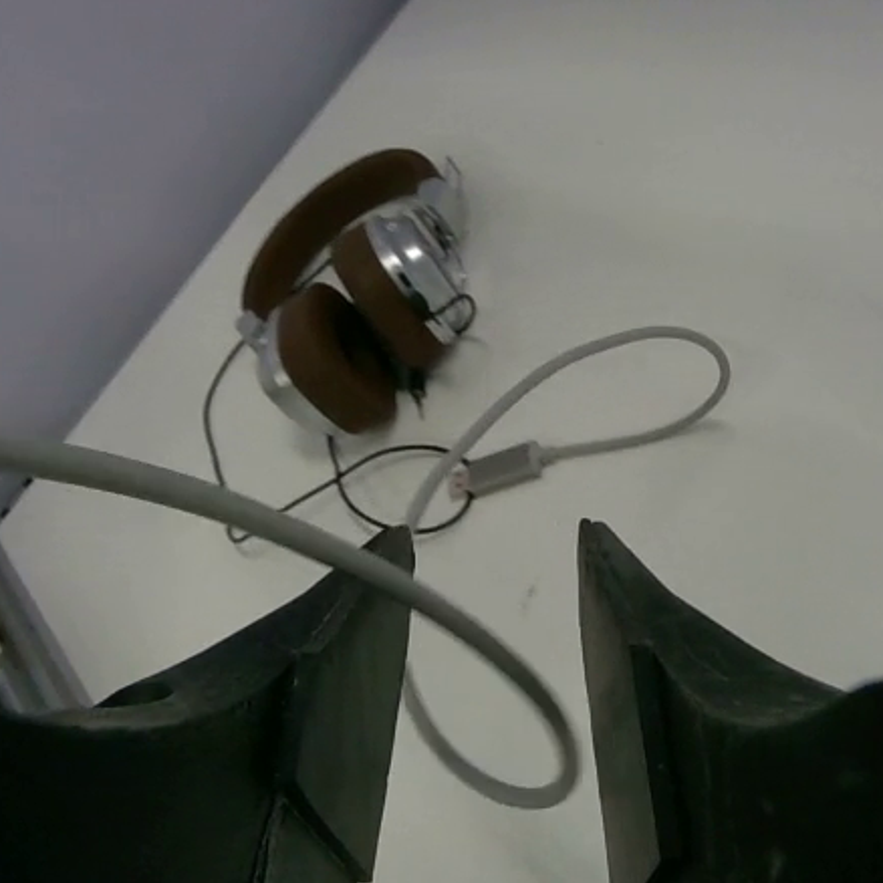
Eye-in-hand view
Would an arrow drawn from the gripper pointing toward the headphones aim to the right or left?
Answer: left
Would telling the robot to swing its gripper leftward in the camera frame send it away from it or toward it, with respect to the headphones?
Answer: toward it
